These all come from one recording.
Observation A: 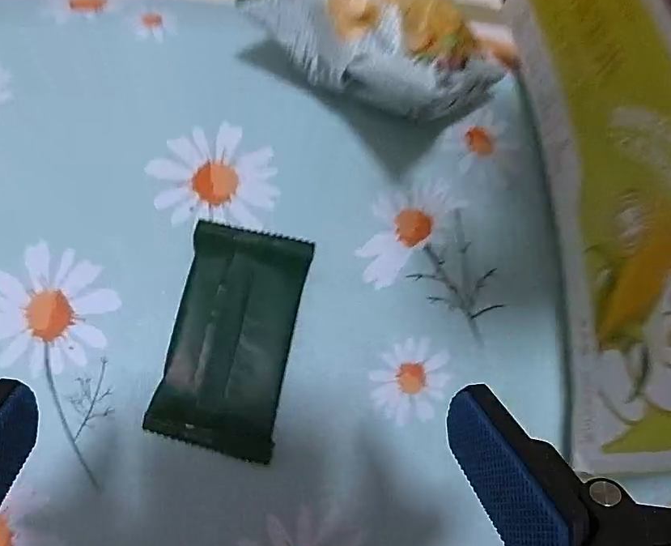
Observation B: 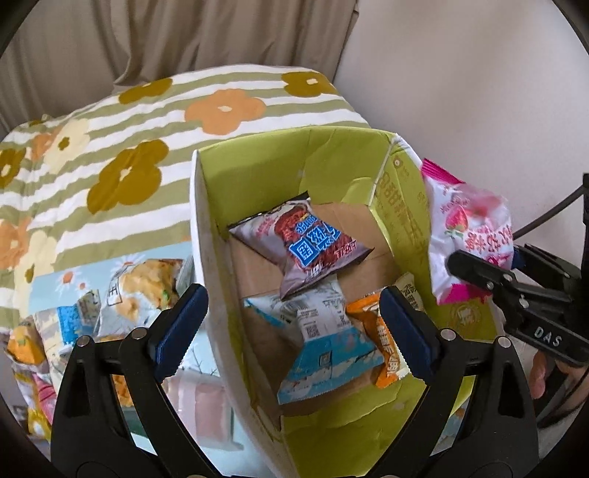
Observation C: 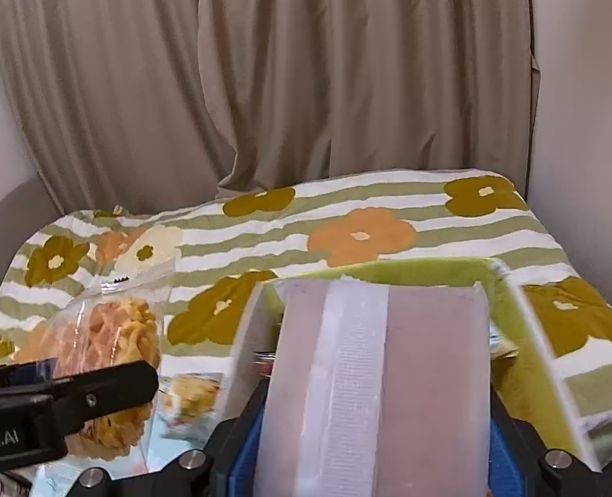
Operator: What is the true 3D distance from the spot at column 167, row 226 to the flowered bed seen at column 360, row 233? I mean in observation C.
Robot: 753 millimeters
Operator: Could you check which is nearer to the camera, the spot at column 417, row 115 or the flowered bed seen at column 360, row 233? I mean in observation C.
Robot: the flowered bed seen at column 360, row 233
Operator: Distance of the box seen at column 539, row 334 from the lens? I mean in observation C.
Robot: 259 millimeters
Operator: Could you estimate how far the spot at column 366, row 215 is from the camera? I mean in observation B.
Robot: 354 millimeters
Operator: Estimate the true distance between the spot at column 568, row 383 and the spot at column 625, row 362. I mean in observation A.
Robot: 54 millimeters
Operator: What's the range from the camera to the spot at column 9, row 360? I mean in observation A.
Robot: 187 millimeters
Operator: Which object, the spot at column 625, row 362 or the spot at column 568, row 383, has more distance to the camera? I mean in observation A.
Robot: the spot at column 568, row 383
